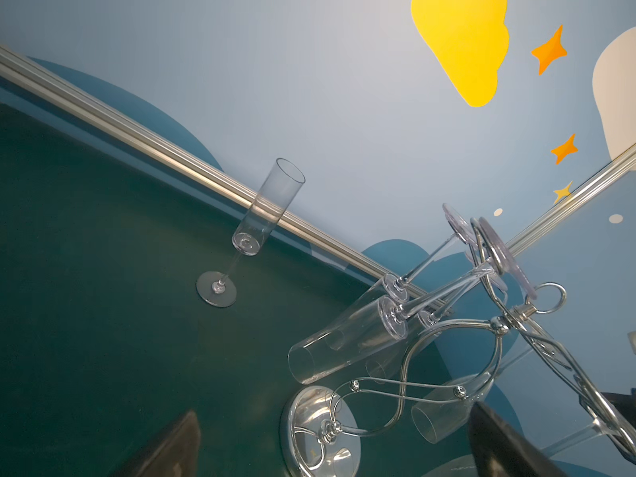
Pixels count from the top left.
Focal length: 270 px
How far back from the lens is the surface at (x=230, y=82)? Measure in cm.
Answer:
49.6 centimeters
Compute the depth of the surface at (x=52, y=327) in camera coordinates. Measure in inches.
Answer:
11.7 inches
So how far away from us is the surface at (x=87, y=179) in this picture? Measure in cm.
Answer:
46.0 centimeters
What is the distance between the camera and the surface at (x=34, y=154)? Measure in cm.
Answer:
43.5 centimeters
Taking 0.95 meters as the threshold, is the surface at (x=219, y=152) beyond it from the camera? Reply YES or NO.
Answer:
NO
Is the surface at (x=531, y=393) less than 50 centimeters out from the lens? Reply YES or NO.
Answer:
NO
